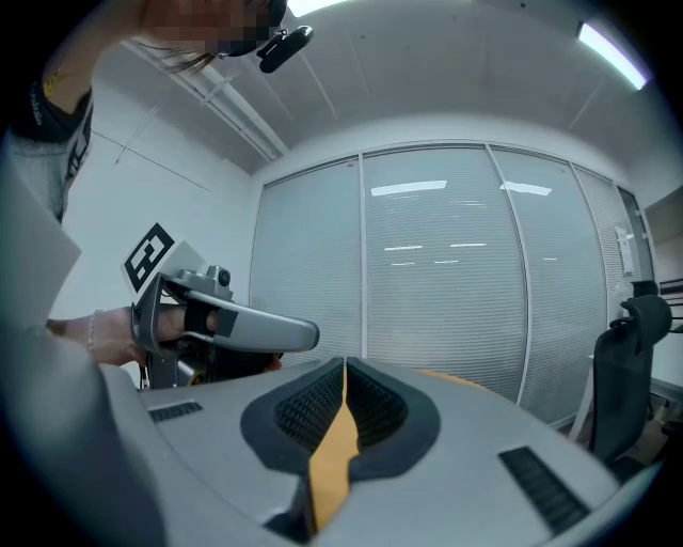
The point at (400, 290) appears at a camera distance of 96.6 cm.
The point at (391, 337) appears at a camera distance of 94.9 cm.
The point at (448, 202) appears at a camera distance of 91.6 cm.
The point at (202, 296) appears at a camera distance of 9.5 cm.
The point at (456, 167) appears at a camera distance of 91.3 cm.
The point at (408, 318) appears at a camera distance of 93.0 cm.
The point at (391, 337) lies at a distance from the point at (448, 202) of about 96.8 cm.
